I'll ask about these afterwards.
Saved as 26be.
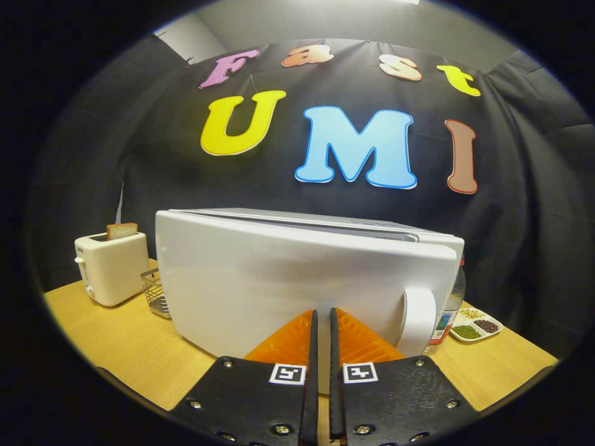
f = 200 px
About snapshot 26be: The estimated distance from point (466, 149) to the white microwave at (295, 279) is 70.3 cm.
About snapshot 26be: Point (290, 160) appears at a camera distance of 56.4 cm.
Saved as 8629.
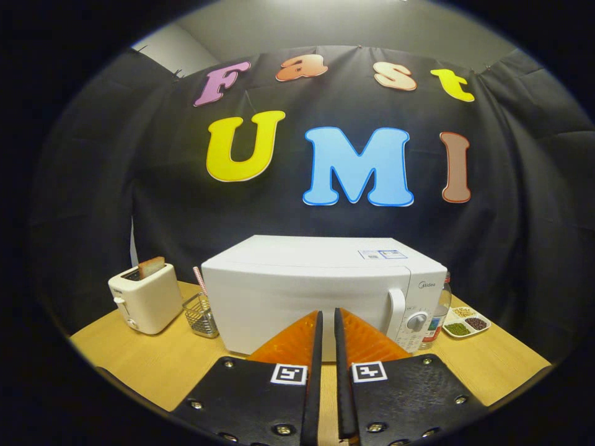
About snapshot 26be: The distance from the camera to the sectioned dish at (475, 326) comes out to 24.5 cm.
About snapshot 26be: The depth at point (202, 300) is 19.3 cm.
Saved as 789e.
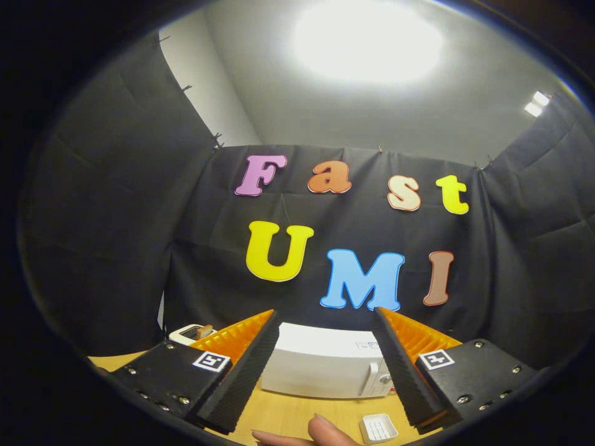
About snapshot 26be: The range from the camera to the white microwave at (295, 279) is 14.7 cm.
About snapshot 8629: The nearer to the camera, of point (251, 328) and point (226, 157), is point (251, 328).
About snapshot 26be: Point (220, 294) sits 17.9 cm from the camera.
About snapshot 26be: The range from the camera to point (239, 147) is 58.9 cm.
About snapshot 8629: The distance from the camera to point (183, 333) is 39.0 cm.
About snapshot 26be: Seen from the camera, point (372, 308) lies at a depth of 13.0 cm.
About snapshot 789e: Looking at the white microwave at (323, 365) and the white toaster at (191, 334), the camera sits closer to the white microwave.
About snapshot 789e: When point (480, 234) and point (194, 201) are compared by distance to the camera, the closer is point (480, 234).
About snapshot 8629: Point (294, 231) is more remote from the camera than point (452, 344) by 37.0 cm.
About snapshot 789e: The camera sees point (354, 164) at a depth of 106.3 cm.
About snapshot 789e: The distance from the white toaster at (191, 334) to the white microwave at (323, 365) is 47.6 cm.
